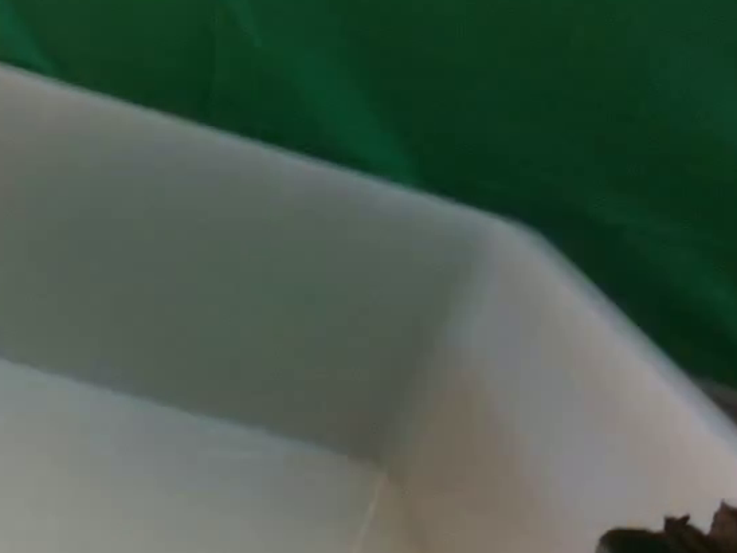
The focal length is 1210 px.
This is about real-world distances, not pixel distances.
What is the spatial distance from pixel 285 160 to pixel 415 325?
0.375ft

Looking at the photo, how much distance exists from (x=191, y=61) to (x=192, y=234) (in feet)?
0.32

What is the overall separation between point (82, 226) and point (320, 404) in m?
0.16

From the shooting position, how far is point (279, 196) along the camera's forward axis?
0.62 metres

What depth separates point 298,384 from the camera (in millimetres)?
653

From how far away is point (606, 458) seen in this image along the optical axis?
45.6cm

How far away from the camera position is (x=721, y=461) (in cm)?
40.0

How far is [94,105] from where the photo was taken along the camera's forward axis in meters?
0.59

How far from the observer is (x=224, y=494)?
0.58 metres

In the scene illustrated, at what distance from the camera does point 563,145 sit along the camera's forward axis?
0.69 meters

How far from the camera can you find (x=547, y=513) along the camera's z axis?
0.48m

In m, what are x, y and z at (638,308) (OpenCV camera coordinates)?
(0.156, 0.019, 0.727)

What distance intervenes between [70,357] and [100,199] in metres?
0.09

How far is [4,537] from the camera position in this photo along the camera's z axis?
47.5cm

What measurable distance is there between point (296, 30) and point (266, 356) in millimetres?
175

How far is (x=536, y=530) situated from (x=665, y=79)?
303 millimetres

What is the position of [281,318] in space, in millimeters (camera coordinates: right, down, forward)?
(-46, 22, 641)

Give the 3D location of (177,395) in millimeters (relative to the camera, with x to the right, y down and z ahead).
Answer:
(-103, 64, 646)
